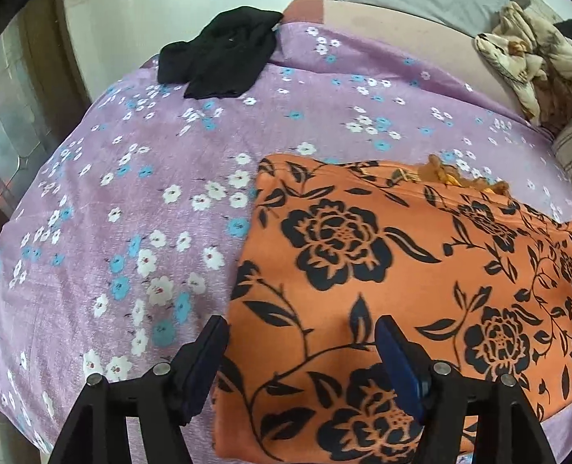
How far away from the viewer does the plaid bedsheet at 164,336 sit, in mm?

This photo doesn't show any plaid bedsheet.

Locate a purple flowered bedsheet and estimate the distance from the camera (mm).

138,202, 229 millimetres

I want the one farther from the camera, pixel 155,74 or pixel 368,332.

Pixel 155,74

